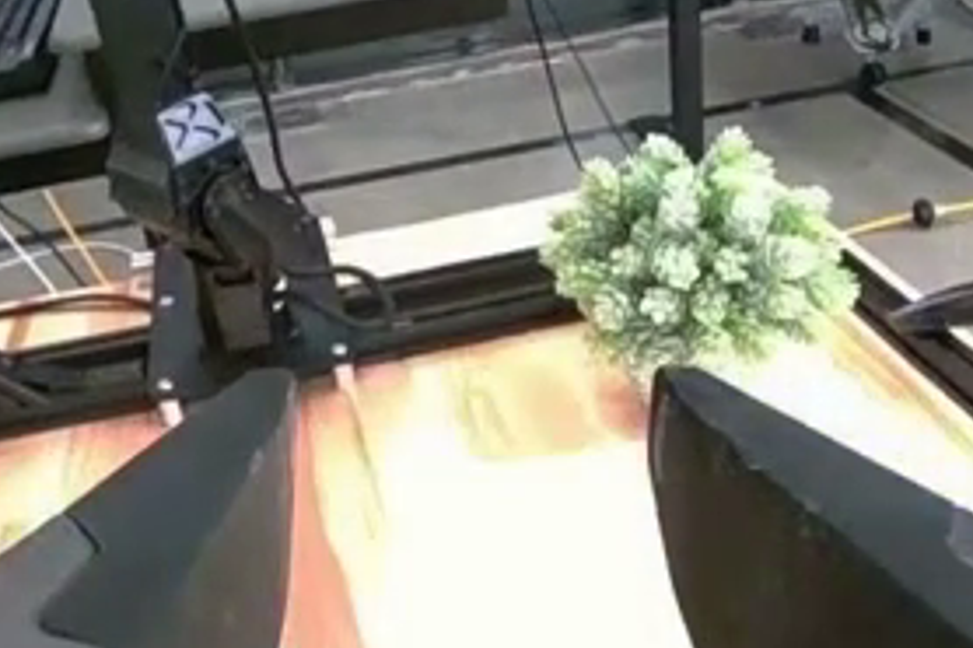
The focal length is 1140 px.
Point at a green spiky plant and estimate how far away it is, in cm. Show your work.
Pixel: (701, 274)
Edges: (576, 301), (828, 197)
Span in pixels = sqrt((828 - 576)^2 + (301 - 197)^2) = 273 px
True span: about 13.8 cm
Depth = focal length * true span / span in pixels = 1140 * 13.8 / 273 = 57.6 cm
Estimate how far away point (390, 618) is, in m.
0.508
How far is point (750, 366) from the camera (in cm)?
54.3
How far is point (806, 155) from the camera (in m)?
2.846
